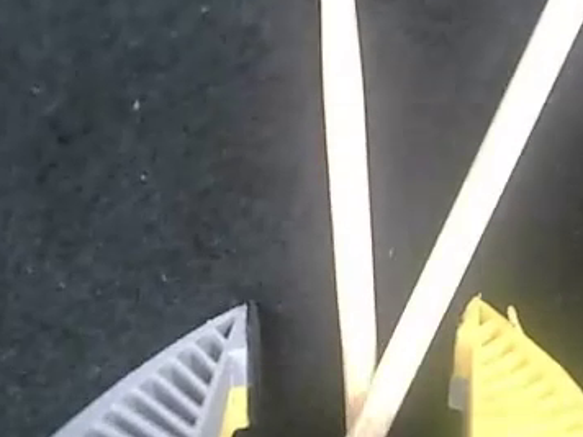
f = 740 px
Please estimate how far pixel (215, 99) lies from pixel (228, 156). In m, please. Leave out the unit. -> 0.009
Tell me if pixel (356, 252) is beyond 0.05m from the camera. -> Yep
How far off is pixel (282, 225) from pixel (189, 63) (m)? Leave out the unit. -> 0.030
